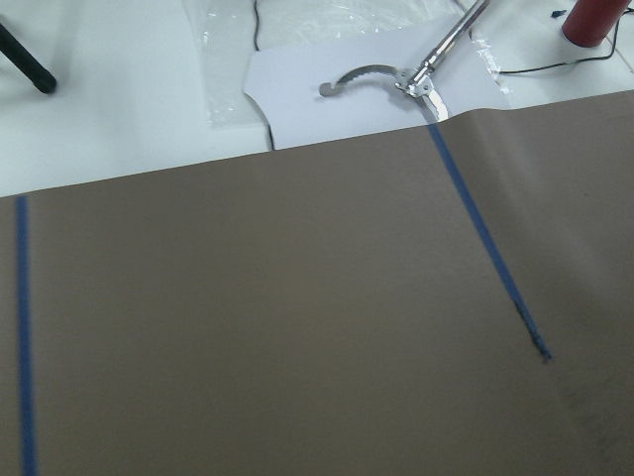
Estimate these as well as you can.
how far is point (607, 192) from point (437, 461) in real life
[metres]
roughly 0.314 m
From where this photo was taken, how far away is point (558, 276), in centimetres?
roughly 41.3 cm
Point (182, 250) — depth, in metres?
roughly 0.401 m
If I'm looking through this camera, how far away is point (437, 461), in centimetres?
roughly 34.0 cm
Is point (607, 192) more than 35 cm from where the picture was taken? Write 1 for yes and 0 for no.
1
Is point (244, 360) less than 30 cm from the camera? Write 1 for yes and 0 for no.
0
